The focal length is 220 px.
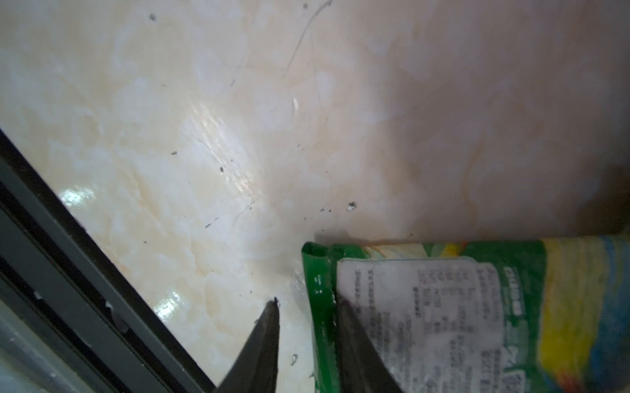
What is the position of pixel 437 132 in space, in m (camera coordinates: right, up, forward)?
(0.054, 0.021, 0.091)

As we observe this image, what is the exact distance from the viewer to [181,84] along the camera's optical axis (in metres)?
0.089

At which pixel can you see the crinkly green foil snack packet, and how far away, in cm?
(477, 323), 8.1 cm

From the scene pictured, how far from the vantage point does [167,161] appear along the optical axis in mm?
97

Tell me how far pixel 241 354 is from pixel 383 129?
0.296 ft

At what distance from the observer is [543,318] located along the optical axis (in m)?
0.083

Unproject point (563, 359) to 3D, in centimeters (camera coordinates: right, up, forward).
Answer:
(9.8, -6.1, 8.4)

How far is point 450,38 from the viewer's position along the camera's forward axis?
8.3cm

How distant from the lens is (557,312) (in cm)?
8.3

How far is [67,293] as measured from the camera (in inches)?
4.51

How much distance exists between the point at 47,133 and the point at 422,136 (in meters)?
0.161

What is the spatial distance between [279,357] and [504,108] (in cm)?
15.6

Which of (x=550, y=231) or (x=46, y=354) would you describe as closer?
(x=550, y=231)

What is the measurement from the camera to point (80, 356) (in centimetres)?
12.5

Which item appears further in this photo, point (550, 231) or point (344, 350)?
point (550, 231)

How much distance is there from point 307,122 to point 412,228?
6.6cm

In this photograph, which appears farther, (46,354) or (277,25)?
(46,354)

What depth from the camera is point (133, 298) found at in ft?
0.380
